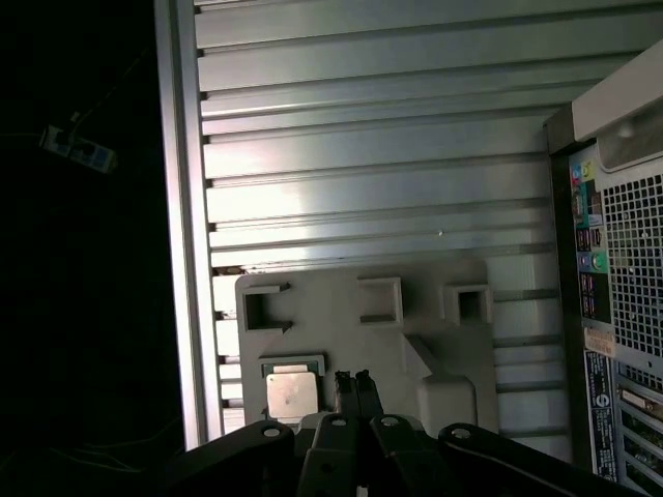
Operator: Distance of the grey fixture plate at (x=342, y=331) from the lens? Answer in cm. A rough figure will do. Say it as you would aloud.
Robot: thirty-six centimetres
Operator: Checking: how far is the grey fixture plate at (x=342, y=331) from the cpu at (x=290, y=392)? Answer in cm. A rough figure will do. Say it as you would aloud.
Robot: seven centimetres
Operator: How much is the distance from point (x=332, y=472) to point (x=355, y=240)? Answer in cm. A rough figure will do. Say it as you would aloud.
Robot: twenty-eight centimetres
